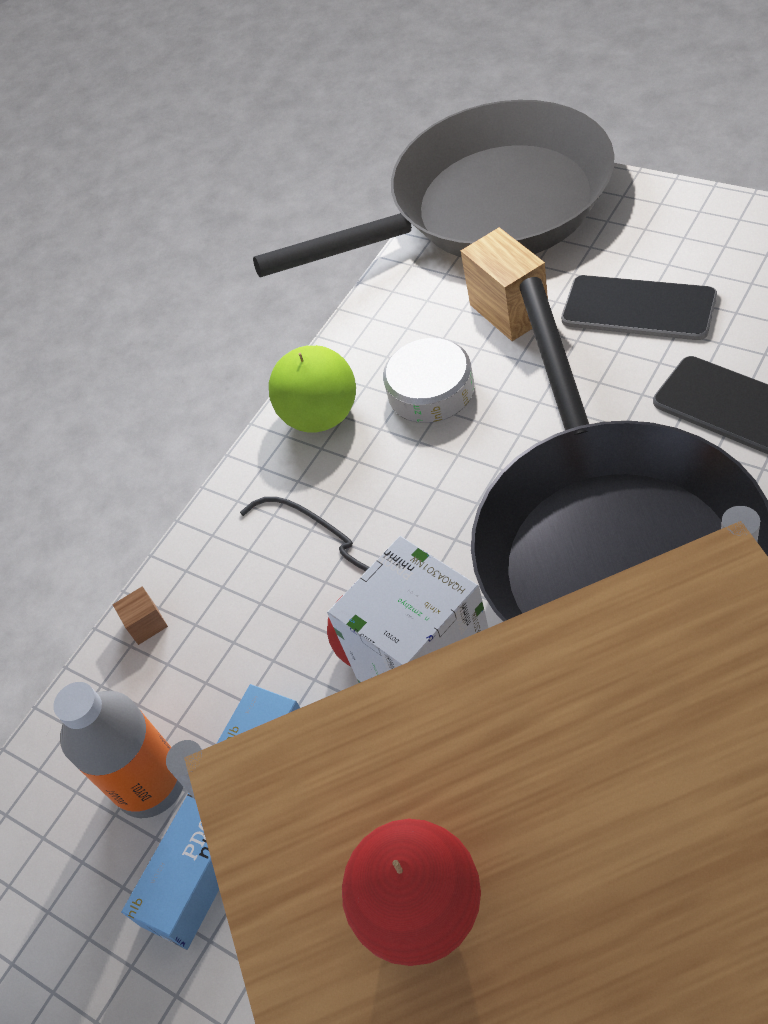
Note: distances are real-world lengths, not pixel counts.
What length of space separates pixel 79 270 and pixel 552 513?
1931mm

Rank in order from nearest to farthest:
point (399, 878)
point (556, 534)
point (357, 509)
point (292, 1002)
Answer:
point (399, 878) → point (292, 1002) → point (556, 534) → point (357, 509)

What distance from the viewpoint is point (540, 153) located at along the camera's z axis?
1.239 meters

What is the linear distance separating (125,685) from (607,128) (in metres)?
2.026

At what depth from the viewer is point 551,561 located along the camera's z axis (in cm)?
92.1

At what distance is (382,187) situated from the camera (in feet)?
8.351

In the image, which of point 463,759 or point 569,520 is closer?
point 463,759

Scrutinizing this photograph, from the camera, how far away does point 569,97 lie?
2.610 metres

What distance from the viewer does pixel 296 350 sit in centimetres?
102.8

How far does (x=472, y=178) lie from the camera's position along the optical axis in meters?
1.235

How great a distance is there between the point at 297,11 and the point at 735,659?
2.969 meters

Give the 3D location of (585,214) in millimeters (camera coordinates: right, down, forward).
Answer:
(209, -308, 1132)

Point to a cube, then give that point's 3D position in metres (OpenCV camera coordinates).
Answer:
[140,615], at (-0.209, 0.089, 0.937)

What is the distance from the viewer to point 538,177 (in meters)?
1.215

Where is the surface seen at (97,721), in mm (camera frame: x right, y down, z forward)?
(-201, 147, 768)

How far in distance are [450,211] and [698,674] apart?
793 mm

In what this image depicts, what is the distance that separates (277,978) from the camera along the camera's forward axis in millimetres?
491

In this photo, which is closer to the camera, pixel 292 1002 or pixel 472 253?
pixel 292 1002

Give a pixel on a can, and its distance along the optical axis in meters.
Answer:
(429, 380), 1.026 meters
